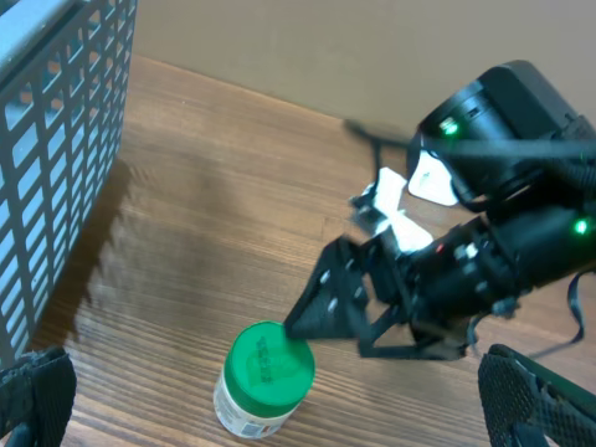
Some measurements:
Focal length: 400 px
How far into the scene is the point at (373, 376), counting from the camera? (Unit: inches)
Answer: Estimated at 16.1 inches.
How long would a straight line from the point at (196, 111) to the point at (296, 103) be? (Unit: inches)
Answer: Looks like 7.7 inches.
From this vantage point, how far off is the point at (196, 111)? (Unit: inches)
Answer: 25.3 inches.
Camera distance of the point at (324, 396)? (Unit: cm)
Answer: It's 38.0 centimetres away.
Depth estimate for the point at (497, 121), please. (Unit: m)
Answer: Somewhere near 0.236 metres.
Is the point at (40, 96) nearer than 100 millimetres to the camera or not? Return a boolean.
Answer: false
